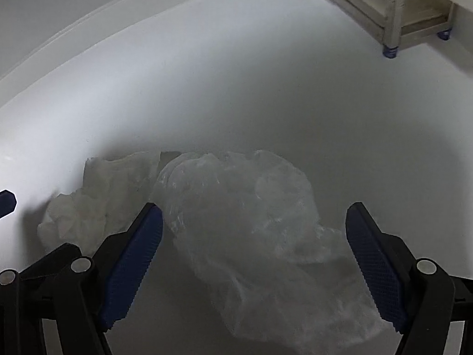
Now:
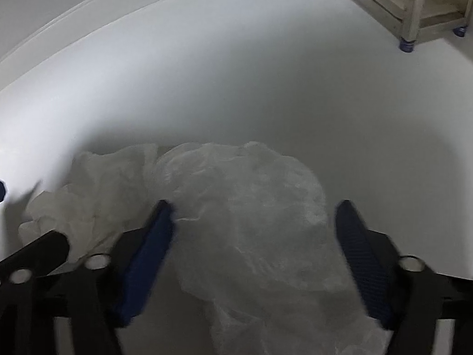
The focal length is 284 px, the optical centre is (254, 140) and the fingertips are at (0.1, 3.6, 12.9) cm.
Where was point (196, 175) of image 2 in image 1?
[197, 179]
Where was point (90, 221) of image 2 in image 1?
[102, 220]
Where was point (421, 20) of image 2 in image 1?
[402, 27]
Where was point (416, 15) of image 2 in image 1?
[397, 23]
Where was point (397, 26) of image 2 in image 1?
[380, 33]
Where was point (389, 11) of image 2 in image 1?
[373, 20]
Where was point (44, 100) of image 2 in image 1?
[55, 109]
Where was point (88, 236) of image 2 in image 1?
[101, 233]
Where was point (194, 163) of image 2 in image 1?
[195, 169]
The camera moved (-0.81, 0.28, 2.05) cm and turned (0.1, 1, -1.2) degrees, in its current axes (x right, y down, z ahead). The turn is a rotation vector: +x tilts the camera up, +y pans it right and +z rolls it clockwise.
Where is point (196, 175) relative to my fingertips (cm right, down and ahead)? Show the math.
In image 1: (197, 179)
Lens distortion: small
With the camera's turn undone = (197, 179) rotated by (-0.1, -1, 1.2) degrees = (191, 178)
Parallax in x = 191 − 196 = -5 px, too small to triangulate
Depth by eye ≈ 12.3 cm
Right of the camera = (x − centre x) × depth ÷ focal length = (196 − 254) × 12.3 ÷ 284 = -2.5 cm
Down from the camera = (y − centre y) × depth ÷ focal length = (175 − 140) × 12.3 ÷ 284 = 1.5 cm
From the fingertips = (right, down, depth) − fingertips = (-2.5, 1.5, 12.3) − (0.1, 3.6, 12.9) = (-2.6, -2.1, -0.6) cm
Between the fingers? no
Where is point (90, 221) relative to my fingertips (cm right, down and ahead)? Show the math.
In image 1: (102, 220)
Lens distortion: too large to triangulate
Depth by eye ≈ 13.2 cm
Right of the camera ≈ -9.0 cm
Down from the camera ≈ 4.5 cm
From the fingertips = (right, down, depth) − fingertips = (-9.0, 4.5, 13.2) − (0.1, 3.6, 12.9) = (-9.1, 0.9, 0.3) cm
Between the fingers? no
